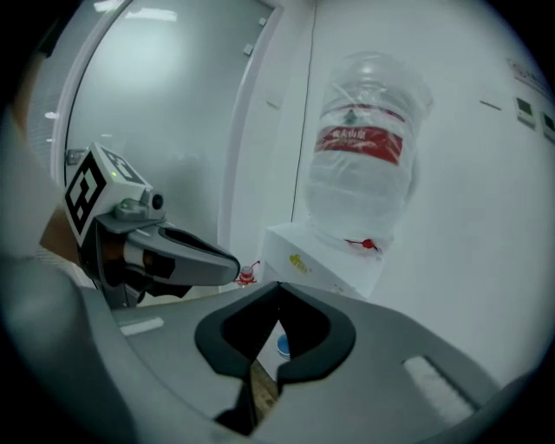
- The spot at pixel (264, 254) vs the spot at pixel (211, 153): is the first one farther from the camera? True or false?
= false
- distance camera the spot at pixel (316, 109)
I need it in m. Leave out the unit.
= 0.489
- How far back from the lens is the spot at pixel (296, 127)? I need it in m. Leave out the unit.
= 0.586
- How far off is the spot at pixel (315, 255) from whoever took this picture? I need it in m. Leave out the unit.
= 0.254
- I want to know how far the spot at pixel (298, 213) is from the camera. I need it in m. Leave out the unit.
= 0.613
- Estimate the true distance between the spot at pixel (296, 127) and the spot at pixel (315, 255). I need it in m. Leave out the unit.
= 0.638
